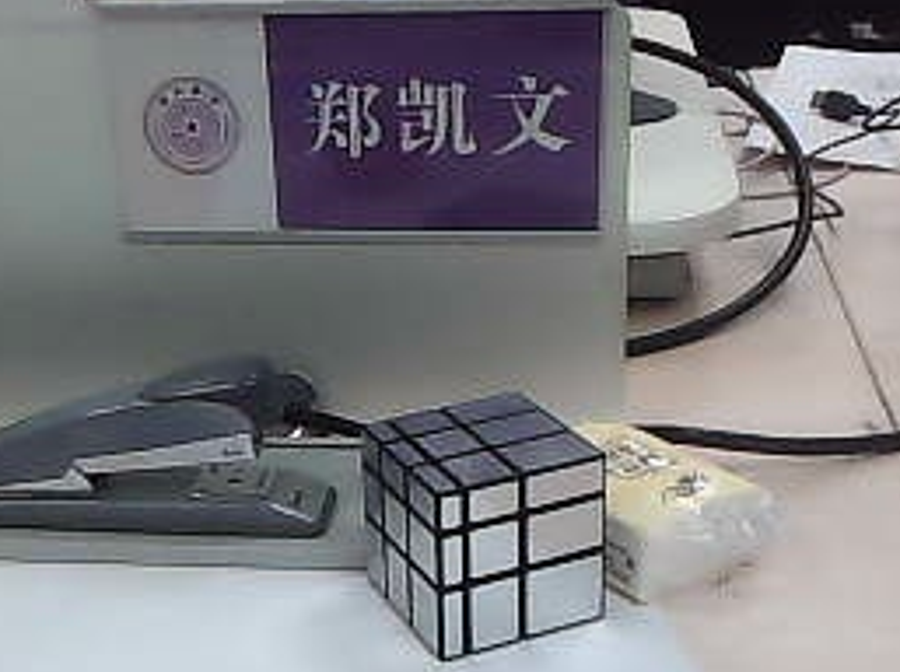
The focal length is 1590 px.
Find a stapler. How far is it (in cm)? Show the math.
Pixel: (152, 456)
Endpoints: (145, 383), (145, 533)
Size in the image = 533 − 383 = 150 px
Actual size ≈ 5.3 cm
Depth = focal length × actual size ÷ size in the image = 1590 × 5.3 ÷ 150 = 56.2 cm
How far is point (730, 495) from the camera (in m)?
0.51
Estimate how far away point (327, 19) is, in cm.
56.4
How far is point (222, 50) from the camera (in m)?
0.57
